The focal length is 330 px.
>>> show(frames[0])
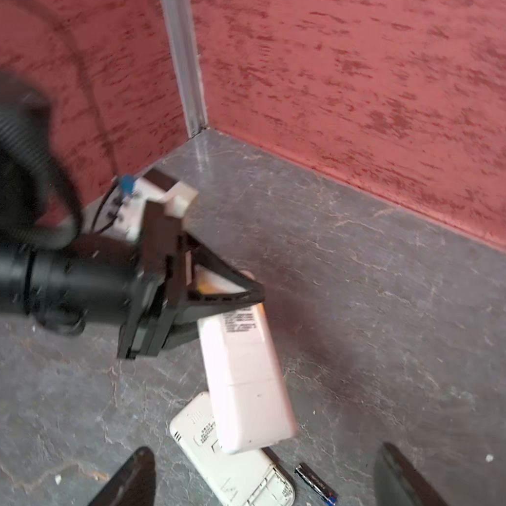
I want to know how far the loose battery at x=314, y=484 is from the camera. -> Around 302 mm
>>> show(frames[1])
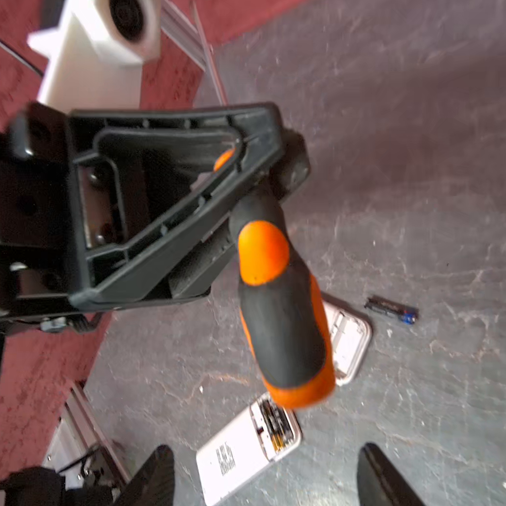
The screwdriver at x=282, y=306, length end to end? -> Around 65 mm
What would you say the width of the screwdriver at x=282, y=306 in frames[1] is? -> Around 24 mm
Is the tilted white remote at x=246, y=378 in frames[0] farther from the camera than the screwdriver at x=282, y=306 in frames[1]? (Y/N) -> Y
